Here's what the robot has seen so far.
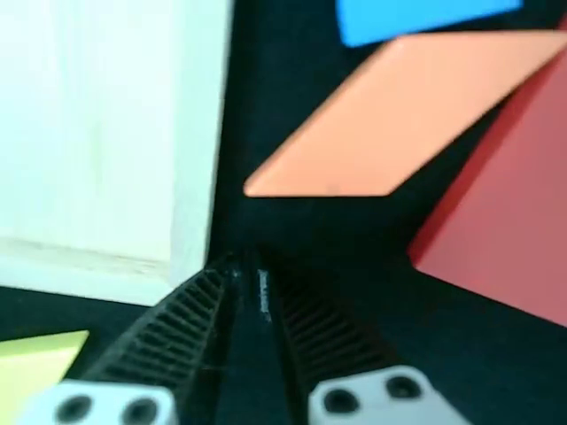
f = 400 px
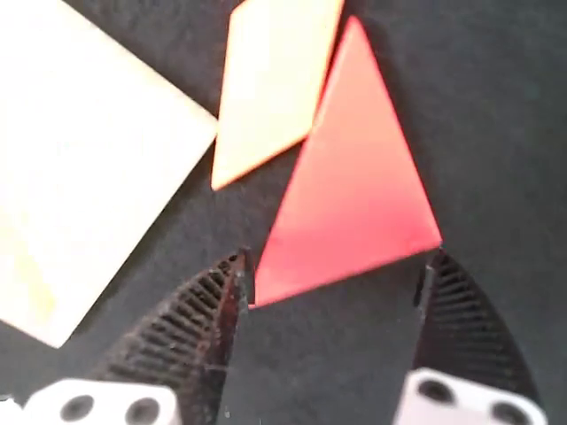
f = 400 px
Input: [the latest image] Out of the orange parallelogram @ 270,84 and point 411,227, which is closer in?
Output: The orange parallelogram @ 270,84 is nearer the lens.
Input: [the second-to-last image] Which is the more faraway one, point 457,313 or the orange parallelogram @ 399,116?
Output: Point 457,313, I'd say.
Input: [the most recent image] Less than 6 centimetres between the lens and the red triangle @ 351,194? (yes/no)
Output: no
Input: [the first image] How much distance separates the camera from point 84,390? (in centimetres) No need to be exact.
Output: That's 8 centimetres.
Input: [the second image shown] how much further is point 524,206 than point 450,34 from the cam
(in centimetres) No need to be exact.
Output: Around 2 centimetres deeper.
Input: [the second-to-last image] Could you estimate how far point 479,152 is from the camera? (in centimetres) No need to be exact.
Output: The camera is 11 centimetres from point 479,152.
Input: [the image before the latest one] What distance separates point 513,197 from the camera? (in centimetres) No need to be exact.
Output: Depth: 11 centimetres.
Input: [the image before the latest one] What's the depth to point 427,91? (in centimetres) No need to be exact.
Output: Depth: 9 centimetres.
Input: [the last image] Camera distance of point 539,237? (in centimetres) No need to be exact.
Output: Approximately 13 centimetres.
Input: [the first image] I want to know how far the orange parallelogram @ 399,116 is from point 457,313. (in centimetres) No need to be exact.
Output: My estimate is 7 centimetres.
